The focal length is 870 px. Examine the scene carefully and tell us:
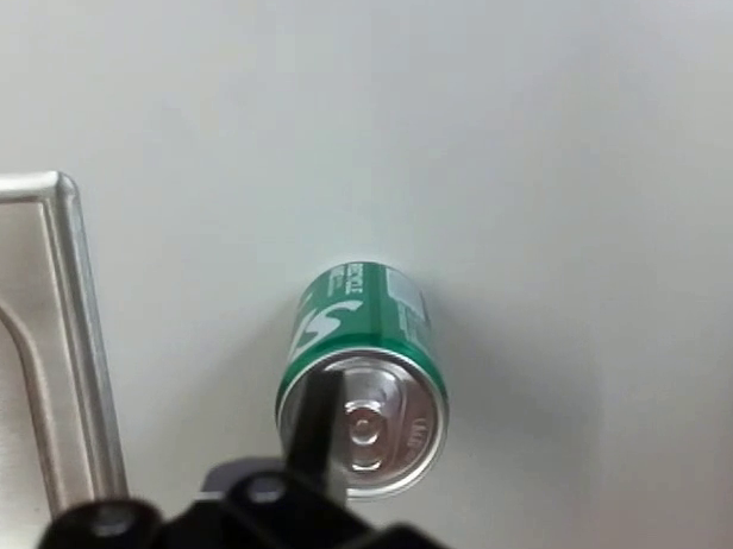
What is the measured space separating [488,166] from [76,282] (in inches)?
7.06

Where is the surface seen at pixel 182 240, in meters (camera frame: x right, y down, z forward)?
(-0.076, -0.014, 0.371)

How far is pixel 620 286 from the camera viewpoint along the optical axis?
376 millimetres

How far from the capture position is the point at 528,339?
383 mm

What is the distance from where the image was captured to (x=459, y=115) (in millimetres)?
357

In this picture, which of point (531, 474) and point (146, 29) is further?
point (531, 474)

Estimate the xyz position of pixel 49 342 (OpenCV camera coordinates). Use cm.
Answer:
(-13.5, 3.0, 38.1)

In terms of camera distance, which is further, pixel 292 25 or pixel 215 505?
pixel 292 25

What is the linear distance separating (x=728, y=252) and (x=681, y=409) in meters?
0.076

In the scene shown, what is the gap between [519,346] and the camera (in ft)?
1.259

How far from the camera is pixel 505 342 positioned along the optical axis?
1.258 feet

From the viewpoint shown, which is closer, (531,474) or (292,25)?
(292,25)

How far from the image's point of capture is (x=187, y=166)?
36.3cm

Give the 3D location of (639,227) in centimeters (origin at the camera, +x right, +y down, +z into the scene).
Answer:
(11.7, -2.0, 36.9)

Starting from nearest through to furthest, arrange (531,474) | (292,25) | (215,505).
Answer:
(215,505) → (292,25) → (531,474)

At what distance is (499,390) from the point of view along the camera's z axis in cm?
38.9

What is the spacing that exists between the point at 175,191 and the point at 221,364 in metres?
0.078

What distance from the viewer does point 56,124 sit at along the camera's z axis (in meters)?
0.359

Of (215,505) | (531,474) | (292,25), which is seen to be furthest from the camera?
(531,474)

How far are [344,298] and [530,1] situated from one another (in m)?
0.138

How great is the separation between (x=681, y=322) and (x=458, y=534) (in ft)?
0.471

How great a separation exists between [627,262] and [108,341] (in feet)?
0.745

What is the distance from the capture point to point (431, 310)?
379mm
